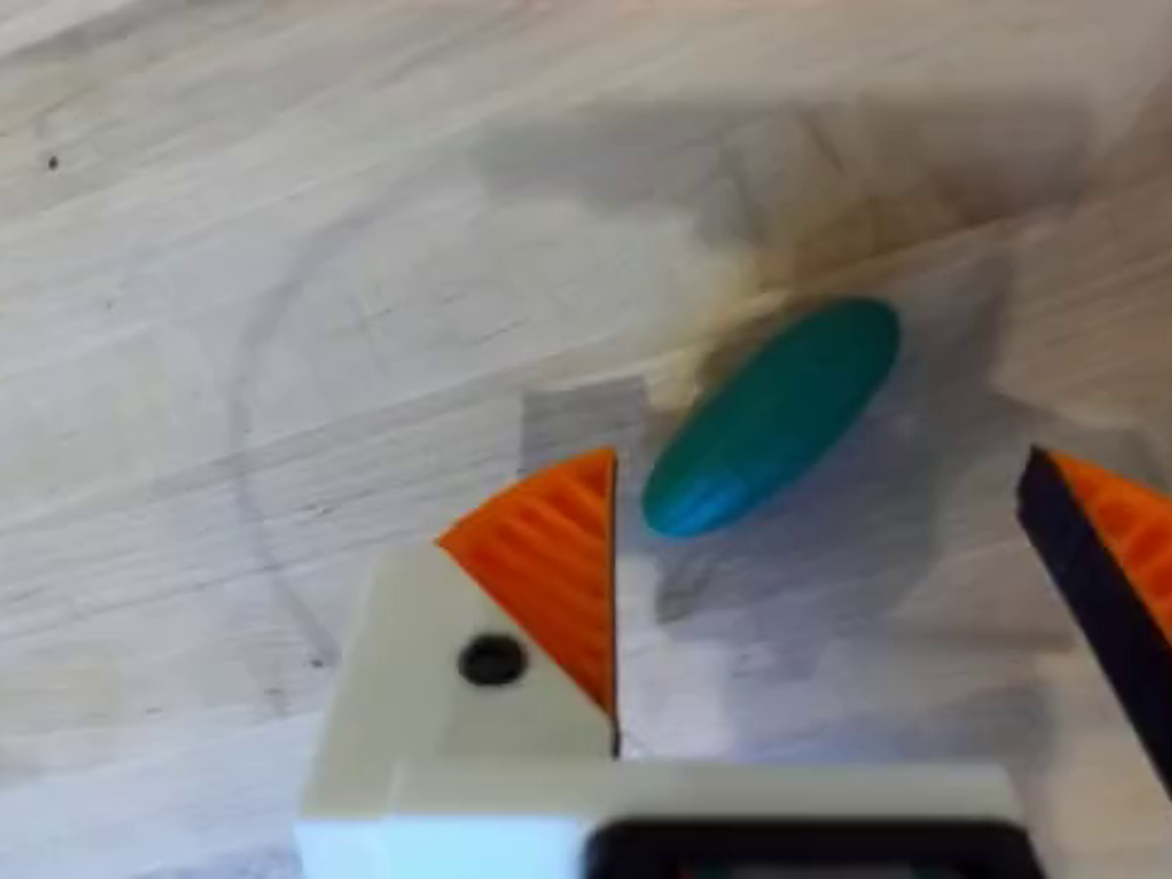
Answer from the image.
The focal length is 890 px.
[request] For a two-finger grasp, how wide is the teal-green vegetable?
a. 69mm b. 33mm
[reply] b
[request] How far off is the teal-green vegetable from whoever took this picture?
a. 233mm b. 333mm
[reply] a
